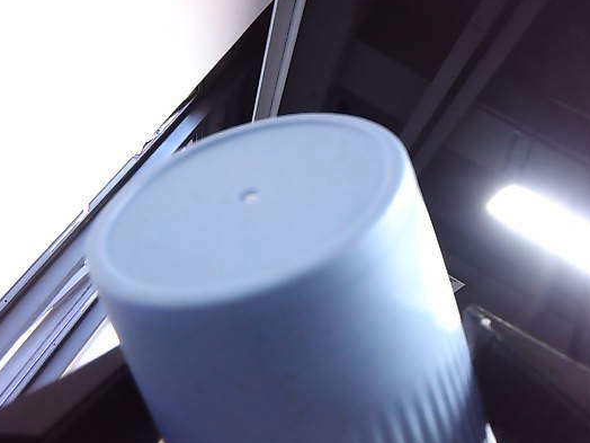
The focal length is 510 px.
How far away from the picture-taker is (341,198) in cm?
8.6

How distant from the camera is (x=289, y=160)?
97 mm

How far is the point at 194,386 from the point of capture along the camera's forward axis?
83mm

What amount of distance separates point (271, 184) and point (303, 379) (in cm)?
3.5

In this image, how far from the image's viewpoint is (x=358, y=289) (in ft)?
0.257

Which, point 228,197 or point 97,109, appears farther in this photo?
point 97,109

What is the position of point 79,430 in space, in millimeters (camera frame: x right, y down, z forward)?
(-36, 35, 88)

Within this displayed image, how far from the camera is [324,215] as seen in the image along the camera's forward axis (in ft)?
0.274

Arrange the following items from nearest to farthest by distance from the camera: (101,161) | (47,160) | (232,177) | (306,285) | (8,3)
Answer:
1. (306,285)
2. (232,177)
3. (8,3)
4. (47,160)
5. (101,161)

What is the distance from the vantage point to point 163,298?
0.078 m

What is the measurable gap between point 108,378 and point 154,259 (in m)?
0.029

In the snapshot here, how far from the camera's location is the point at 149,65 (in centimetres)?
105.6

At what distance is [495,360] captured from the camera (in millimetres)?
110

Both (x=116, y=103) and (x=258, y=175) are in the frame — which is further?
(x=116, y=103)

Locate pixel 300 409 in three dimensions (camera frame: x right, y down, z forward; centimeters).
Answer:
(0.1, 3.0, 8.1)

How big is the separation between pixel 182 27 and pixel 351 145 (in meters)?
1.070

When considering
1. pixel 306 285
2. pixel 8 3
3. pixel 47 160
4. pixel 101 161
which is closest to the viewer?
pixel 306 285

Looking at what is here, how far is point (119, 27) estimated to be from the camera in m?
0.918

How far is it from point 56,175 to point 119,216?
1065mm

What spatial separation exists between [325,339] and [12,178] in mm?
1026

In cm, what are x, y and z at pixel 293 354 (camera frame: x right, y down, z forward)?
(0.0, 2.0, 7.8)
